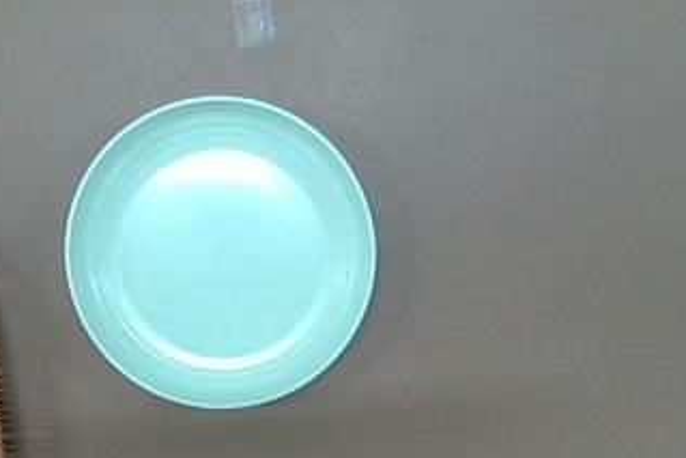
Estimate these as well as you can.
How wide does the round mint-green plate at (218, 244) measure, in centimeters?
19.8
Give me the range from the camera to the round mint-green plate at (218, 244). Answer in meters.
0.550
